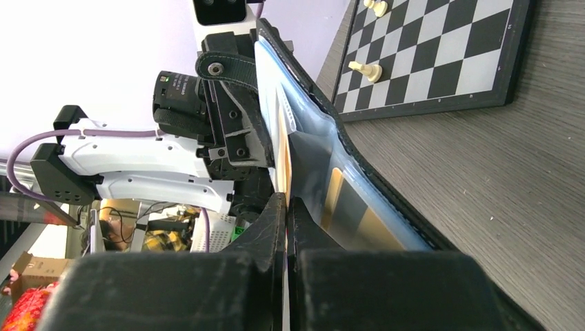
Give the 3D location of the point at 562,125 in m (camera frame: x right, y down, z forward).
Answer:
(0.192, -0.030, 0.212)

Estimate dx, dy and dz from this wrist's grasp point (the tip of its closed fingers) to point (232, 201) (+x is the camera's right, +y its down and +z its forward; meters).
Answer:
(-0.093, 0.037, 0.311)

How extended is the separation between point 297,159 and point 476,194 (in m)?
0.209

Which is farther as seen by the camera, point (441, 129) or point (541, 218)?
point (441, 129)

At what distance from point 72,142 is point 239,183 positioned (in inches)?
8.71

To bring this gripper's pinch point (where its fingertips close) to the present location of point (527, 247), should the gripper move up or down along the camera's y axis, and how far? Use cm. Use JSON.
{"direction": "down", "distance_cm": 4.2}

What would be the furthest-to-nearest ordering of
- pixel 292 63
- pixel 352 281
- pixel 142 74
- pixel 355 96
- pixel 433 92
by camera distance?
pixel 142 74 → pixel 355 96 → pixel 433 92 → pixel 292 63 → pixel 352 281

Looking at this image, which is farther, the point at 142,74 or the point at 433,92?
the point at 142,74

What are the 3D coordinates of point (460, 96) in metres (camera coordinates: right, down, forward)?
(0.154, -0.065, 0.274)

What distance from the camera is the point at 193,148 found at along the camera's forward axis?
0.367 m

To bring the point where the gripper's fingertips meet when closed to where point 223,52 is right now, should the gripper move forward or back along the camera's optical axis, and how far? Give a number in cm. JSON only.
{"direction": "forward", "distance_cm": 5.4}

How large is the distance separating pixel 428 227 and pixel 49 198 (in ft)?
1.649

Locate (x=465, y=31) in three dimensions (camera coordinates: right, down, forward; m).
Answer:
(0.166, -0.131, 0.285)

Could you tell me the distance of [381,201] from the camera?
3.58 inches

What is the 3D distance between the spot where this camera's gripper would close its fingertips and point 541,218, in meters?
0.191

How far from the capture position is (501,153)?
0.813 feet

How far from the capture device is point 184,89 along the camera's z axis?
29.8 cm

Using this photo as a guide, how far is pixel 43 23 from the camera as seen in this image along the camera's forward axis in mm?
576

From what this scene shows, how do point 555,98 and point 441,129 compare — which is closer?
point 555,98

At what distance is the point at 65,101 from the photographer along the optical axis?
0.659 meters

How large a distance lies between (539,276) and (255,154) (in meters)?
0.214

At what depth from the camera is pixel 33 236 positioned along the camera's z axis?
378.4 cm

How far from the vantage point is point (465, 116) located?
0.947 ft

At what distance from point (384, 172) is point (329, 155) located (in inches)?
11.30

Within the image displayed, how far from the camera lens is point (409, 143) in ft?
1.151

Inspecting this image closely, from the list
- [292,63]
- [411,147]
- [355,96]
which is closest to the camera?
[292,63]

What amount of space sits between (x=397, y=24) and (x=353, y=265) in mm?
432
